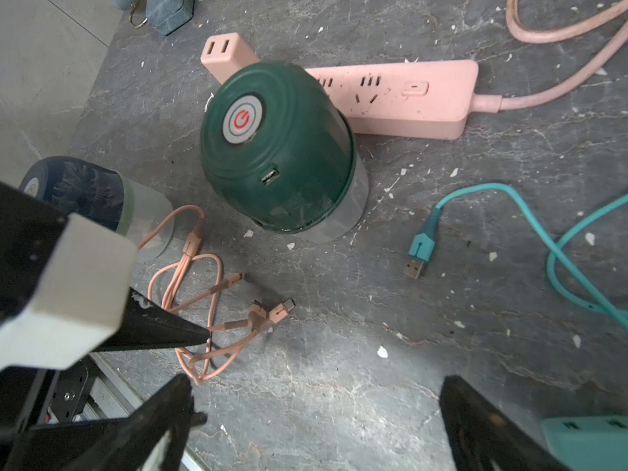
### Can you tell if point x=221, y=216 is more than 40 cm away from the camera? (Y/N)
N

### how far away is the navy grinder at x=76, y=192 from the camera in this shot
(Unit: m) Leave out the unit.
0.233

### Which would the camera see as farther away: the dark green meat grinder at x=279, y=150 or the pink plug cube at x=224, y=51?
pink plug cube

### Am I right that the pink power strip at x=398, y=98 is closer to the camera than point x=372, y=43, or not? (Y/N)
Y

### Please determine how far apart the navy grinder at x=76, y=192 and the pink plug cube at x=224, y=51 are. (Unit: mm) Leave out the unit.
171

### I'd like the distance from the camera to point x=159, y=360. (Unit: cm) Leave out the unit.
28.3

